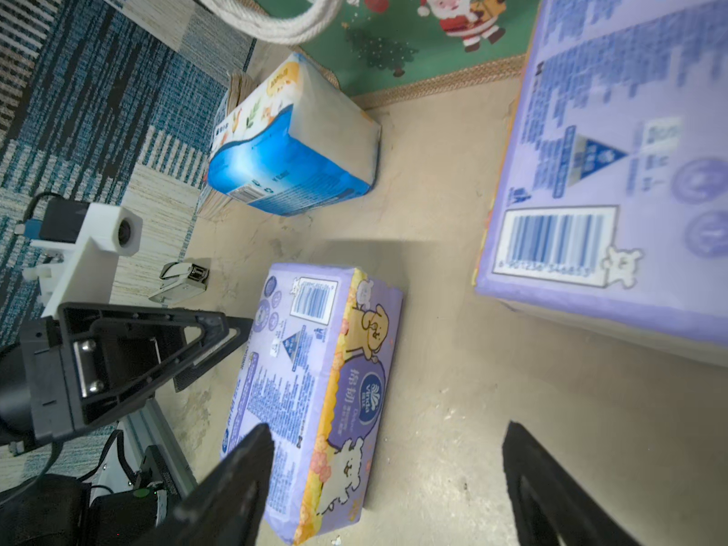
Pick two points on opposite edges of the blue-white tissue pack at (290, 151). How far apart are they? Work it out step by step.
Physical span: about 11.1 cm
Edges: (239, 105), (344, 200)
Apparent span = sqrt((344 - 239)^2 + (200 - 105)^2) = 142 px
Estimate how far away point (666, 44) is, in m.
0.096
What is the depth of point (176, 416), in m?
0.414
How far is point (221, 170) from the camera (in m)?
0.262
